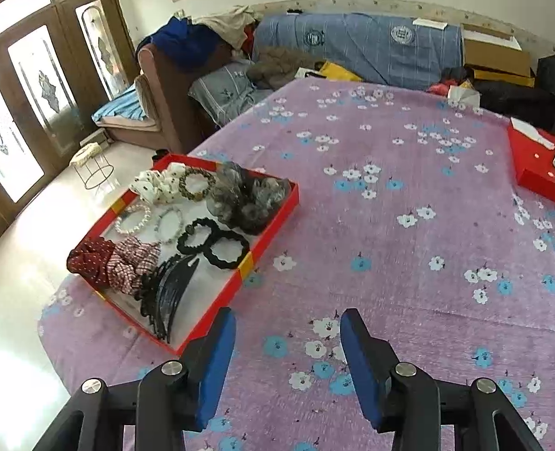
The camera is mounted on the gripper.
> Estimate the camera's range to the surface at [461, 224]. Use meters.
approximately 0.323 meters
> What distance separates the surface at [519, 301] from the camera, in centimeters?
approximately 23.2 centimeters
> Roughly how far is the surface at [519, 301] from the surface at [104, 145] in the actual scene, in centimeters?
approximately 348.4 centimeters
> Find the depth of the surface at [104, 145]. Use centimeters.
approximately 267.5 centimeters
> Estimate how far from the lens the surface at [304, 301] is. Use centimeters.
approximately 29.2 centimeters
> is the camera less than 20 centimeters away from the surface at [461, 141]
nope
